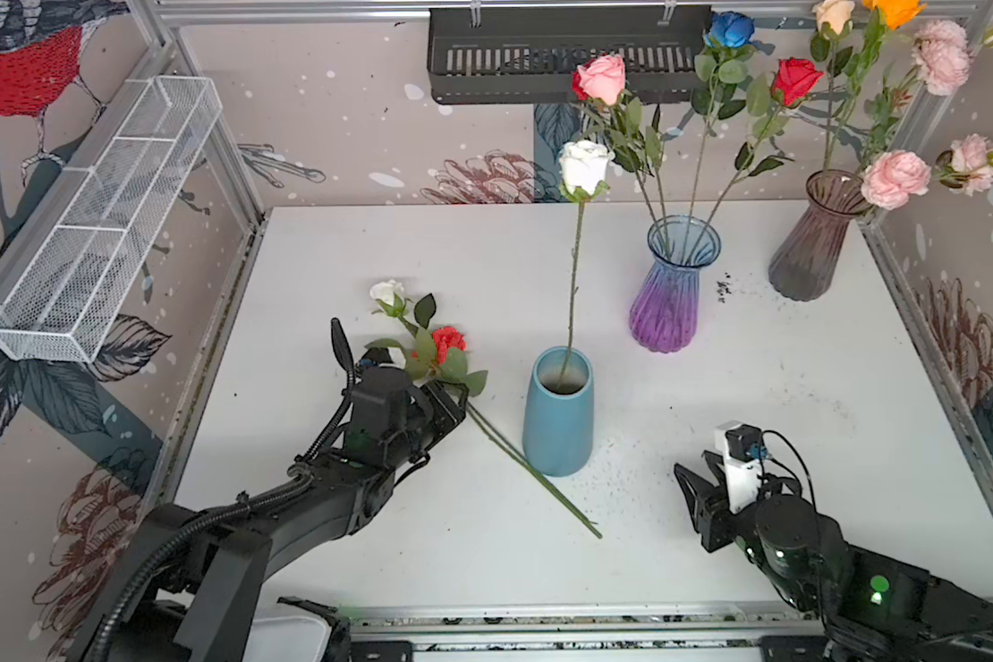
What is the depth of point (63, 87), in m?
0.81
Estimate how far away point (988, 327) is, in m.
0.96
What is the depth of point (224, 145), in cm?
116.0
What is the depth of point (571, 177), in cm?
67.3
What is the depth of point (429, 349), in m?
1.00
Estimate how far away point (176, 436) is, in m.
1.00
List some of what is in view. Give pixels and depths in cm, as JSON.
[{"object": "cream peach artificial rose", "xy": [835, 13], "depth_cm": 90.1}, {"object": "pink artificial rose", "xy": [639, 149], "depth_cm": 86.7}, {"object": "blue artificial rose", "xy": [725, 62], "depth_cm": 85.4}, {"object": "blue purple glass vase", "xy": [666, 306], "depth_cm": 109.8}, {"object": "orange artificial rose", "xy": [897, 3], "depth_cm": 88.5}, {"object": "pink grey glass vase", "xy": [803, 265], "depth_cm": 107.2}]
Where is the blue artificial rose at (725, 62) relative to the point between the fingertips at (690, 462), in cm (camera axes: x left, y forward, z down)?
-5.7, 4.4, -51.2
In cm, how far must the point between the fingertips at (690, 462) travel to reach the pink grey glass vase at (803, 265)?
43.8
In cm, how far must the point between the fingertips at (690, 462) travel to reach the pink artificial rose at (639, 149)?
40.7
